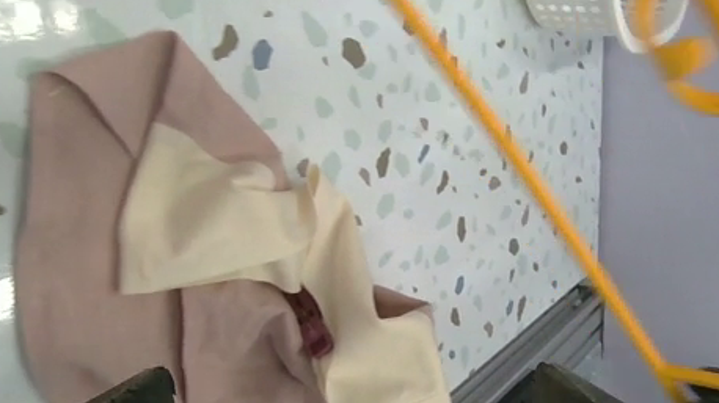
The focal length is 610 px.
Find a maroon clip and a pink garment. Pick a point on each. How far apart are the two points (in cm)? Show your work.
Maroon clip: at (317, 339), depth: about 30.9 cm
Pink garment: at (226, 339), depth: about 29.3 cm
Difference in the image plane: about 4.2 cm
Depth difference = 30.9 - 29.3 = 1.6 cm
Distance = sqrt(difference in the image plane^2 + depth difference^2) = sqrt(4.2^2 + 1.6^2) = 4.5 cm
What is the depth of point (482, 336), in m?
0.539
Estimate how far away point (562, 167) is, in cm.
63.2
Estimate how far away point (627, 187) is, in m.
0.722
